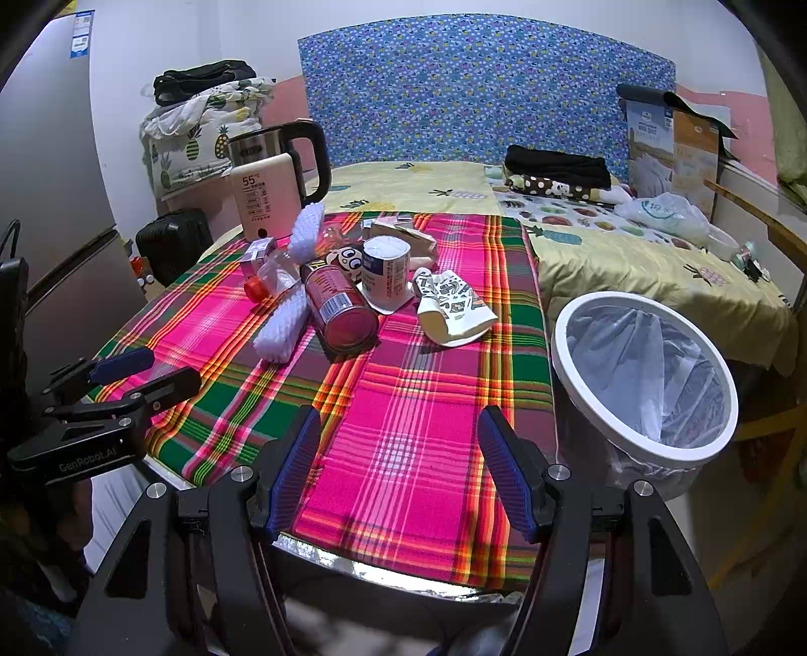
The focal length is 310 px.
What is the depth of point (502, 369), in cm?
25.1
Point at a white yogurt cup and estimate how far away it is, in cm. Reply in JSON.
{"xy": [385, 275], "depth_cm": 30.2}
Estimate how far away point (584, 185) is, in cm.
88.5
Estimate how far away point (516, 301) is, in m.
0.324
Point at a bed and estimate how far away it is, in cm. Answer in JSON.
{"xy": [630, 252], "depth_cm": 59.0}
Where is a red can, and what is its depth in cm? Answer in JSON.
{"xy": [340, 308], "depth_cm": 25.3}
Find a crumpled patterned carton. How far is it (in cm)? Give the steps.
Location: (454, 308)
Endpoints: (415, 275), (474, 340)
Size in the image = sqrt((474 - 415)^2 + (340 - 275)^2) = 88 px
Actual size ≈ 8.3 cm
Distance from the camera = focal length * actual size / size in the image = 310 * 8.3 / 88 = 29.2 cm
